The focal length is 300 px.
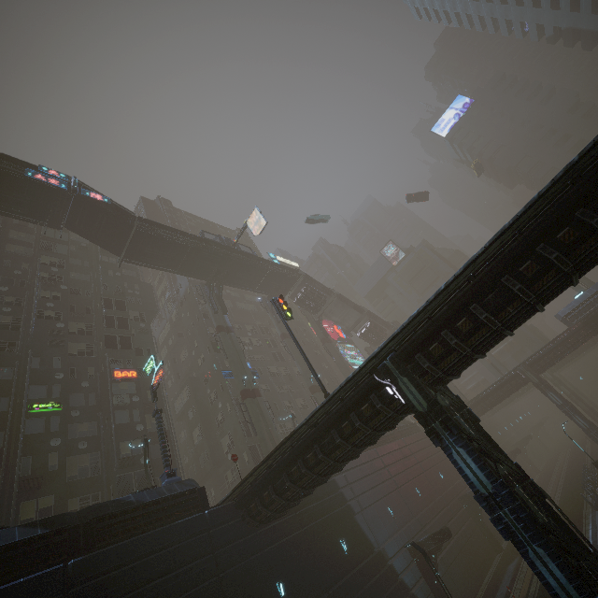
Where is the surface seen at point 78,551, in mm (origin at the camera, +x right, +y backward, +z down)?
(-9284, -12562, 10619)

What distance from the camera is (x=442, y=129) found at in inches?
3007

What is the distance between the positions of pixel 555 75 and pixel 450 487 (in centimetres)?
10420

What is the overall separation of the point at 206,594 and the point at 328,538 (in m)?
8.64

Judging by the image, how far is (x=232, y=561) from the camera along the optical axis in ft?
49.8

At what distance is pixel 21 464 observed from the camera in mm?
20703

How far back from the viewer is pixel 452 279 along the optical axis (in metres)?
10.3

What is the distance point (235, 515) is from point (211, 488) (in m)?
23.6

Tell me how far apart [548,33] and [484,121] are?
68.5 feet

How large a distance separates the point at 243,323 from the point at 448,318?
43.5 m

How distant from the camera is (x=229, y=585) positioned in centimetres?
1438

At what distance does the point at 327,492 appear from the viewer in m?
21.8

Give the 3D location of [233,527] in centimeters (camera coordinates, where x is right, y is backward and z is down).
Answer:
(-360, -1636, 1250)

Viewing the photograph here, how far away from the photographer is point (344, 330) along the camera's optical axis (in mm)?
55281

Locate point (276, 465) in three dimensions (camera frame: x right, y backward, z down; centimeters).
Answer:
(-118, -1546, 862)

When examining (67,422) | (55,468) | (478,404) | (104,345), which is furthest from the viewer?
(478,404)

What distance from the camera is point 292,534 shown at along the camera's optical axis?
59.2 ft

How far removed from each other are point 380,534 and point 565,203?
2417 centimetres

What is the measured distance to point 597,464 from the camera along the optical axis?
80.6 feet

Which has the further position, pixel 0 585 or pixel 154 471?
pixel 154 471

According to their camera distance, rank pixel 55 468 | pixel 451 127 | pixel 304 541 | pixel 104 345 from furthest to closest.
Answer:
pixel 451 127
pixel 104 345
pixel 55 468
pixel 304 541

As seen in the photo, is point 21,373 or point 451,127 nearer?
point 21,373
